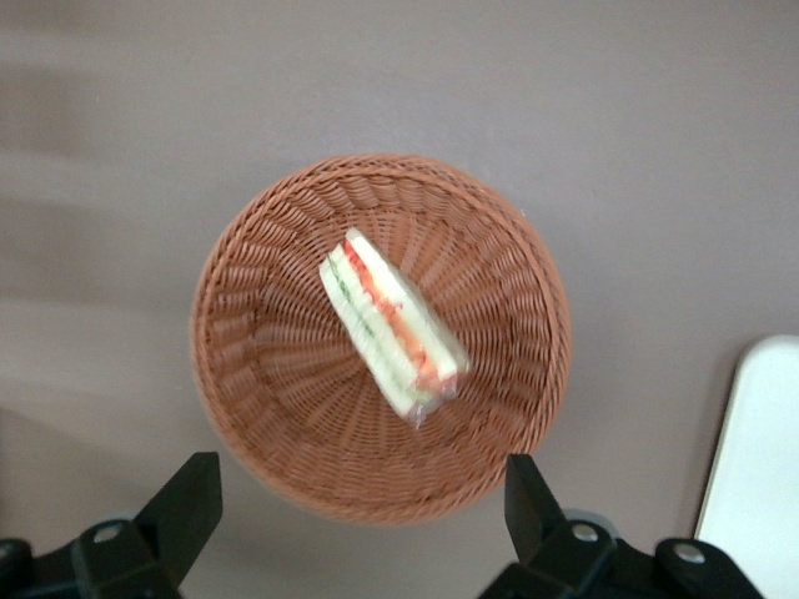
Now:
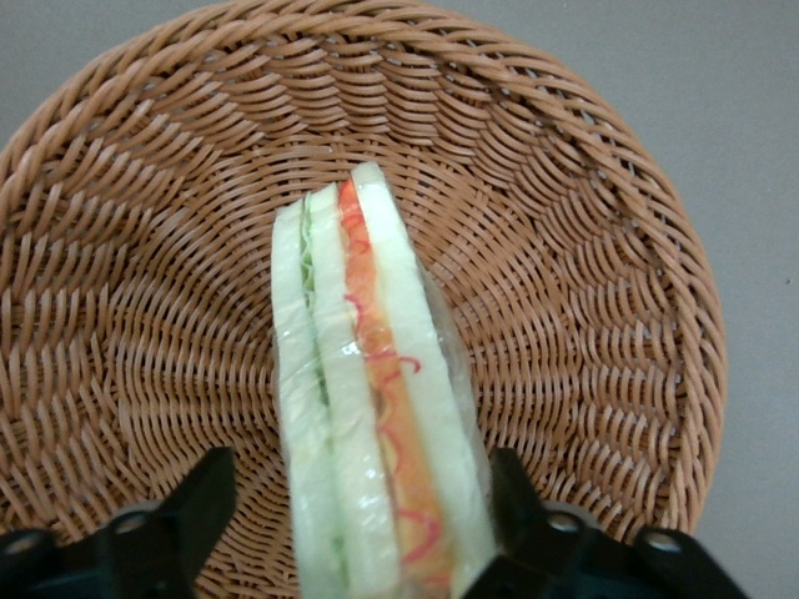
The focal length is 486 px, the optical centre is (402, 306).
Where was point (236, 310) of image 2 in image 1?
[315, 322]
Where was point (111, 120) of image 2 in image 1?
[234, 257]
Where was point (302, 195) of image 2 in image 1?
[326, 254]
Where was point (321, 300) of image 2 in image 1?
[354, 296]
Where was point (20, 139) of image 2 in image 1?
[203, 280]
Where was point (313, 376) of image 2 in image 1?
[362, 326]
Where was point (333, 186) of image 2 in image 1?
[339, 245]
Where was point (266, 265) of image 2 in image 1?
[321, 294]
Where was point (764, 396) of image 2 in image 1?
[610, 261]
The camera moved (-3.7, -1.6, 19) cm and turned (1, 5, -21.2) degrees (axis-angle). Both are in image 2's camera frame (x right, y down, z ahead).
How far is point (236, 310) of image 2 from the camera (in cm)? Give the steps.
Match in image 1: (315, 322)
Lens distortion: small
With the camera's turn undone = (315, 322) rotated by (-1, -5, 21.2) degrees = (270, 290)
Shift in x = 270 - 236 = 34 px
Pixels from centre = 270 - 402 = -132 px
Depth = (focal length × move right - pixels from centre × move ahead) / shift = (486 × (-3.7) - (-132) × 19) / 34 = (-1798.2 - (-2508)) / 34 = 709.8 / 34 = 20.9 cm
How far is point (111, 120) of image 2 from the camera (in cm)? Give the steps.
Match in image 1: (234, 257)
Lens distortion: small
With the camera's turn undone = (234, 257) rotated by (-1, -5, 21.2) degrees = (215, 197)
Shift in x = 215 - 111 = 104 px
Pixels from centre = 215 - 402 = -187 px
Depth = (focal length × move right - pixels from centre × move ahead) / shift = (486 × (-3.7) - (-187) × 19) / 104 = (-1798.2 - (-3553)) / 104 = 1754.8 / 104 = 16.9 cm
